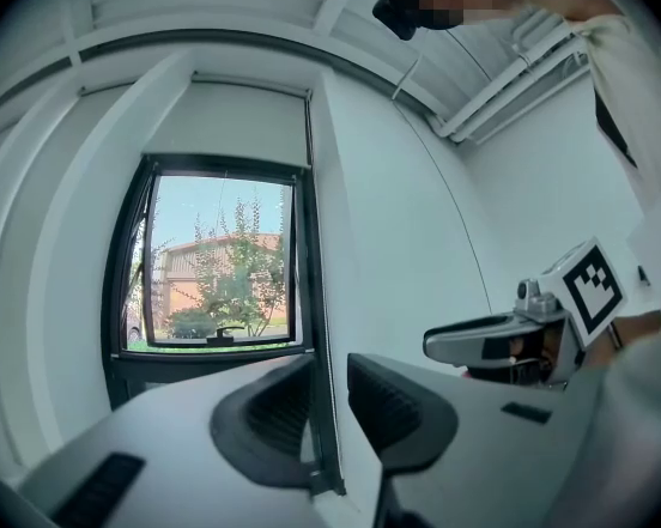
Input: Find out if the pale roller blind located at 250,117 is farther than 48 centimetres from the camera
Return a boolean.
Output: True
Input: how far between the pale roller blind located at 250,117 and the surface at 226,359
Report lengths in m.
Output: 1.053
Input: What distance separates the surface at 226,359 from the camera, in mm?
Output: 479
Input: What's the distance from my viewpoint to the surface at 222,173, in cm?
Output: 65.3
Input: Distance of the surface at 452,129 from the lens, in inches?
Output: 45.1
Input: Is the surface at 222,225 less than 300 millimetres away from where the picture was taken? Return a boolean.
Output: False
